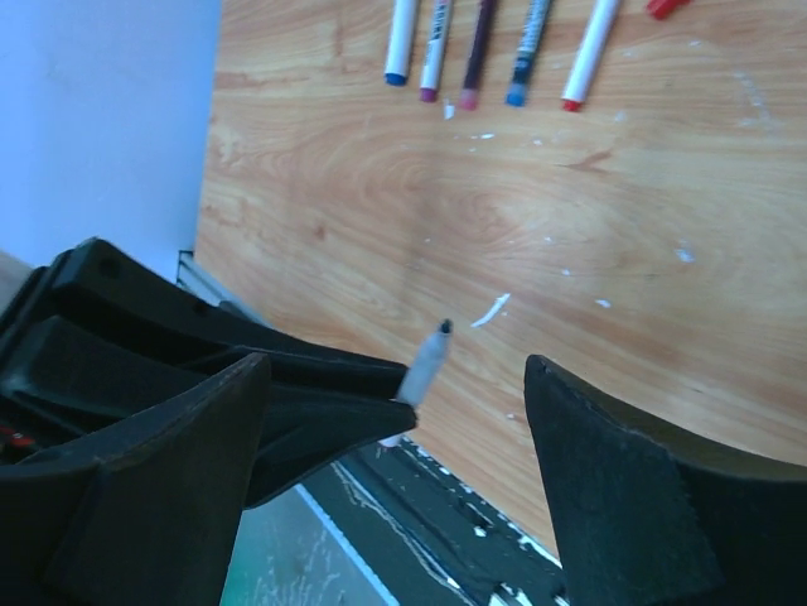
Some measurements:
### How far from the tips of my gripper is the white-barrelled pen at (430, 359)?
Distance is 0.019 m.

